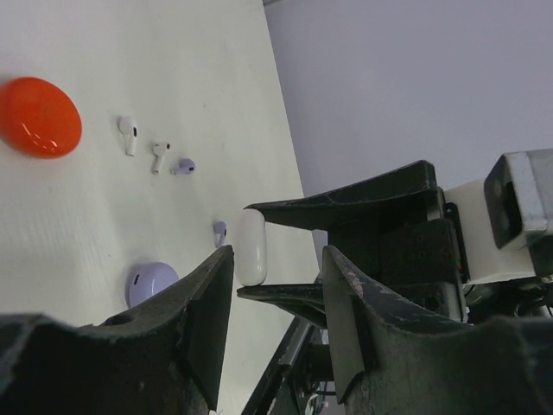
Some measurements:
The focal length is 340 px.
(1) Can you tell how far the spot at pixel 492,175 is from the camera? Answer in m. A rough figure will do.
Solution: approx. 0.18 m
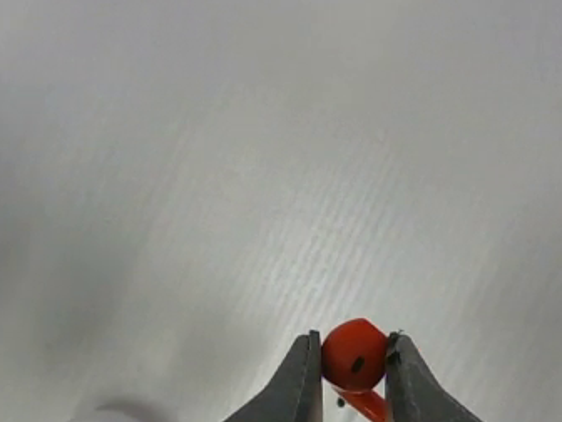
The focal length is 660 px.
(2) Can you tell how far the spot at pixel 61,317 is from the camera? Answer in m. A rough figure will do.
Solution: approx. 0.27 m
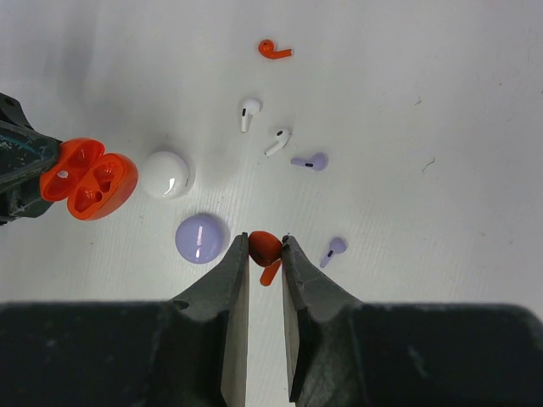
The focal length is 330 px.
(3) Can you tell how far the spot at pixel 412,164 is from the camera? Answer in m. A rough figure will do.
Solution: approx. 0.31 m
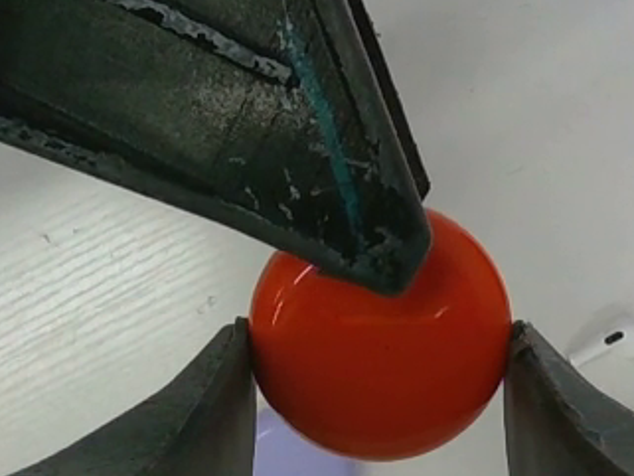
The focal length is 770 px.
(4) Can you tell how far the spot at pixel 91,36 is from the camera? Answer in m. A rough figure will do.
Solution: approx. 0.11 m
